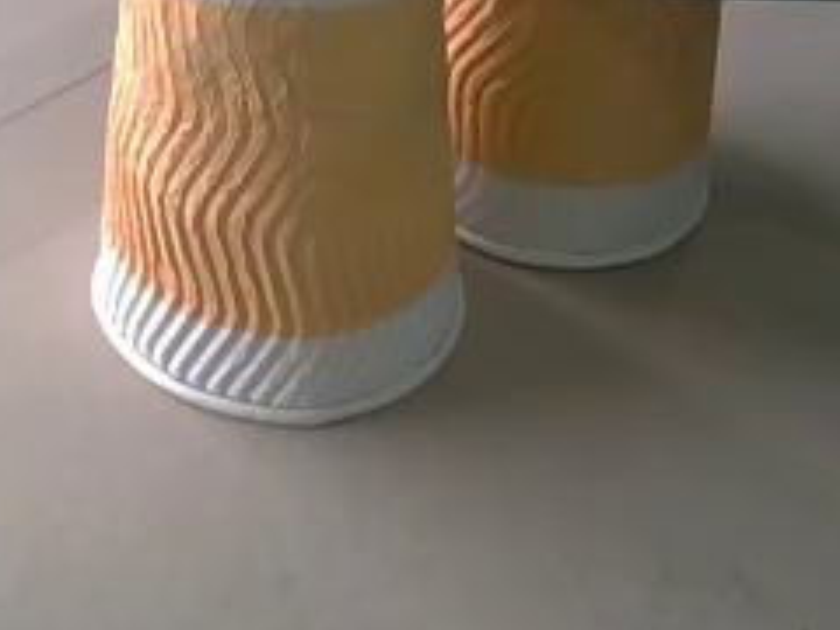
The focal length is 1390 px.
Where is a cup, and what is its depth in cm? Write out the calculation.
Pixel: (281, 285)
Opposite edges: (110, 129), (446, 129)
Size in pixels = 446 - 110 = 336 px
True size ≈ 6.1 cm
Depth = focal length · true size / size in pixels = 1390 · 6.1 / 336 = 25.2 cm
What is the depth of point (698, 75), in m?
0.29
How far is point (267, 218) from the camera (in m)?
0.24
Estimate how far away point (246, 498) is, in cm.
24.4
